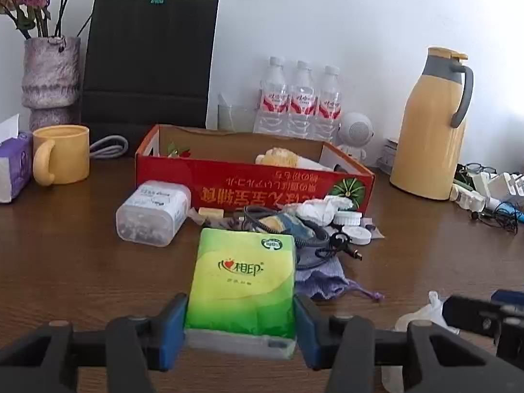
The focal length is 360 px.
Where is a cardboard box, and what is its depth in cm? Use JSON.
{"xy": [215, 165], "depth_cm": 45.6}
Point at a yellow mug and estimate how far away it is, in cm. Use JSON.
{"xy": [60, 147], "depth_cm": 48.8}
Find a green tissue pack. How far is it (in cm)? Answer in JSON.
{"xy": [240, 302], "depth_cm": 14.9}
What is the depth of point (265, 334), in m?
0.140
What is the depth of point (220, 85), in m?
0.772
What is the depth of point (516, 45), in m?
0.771
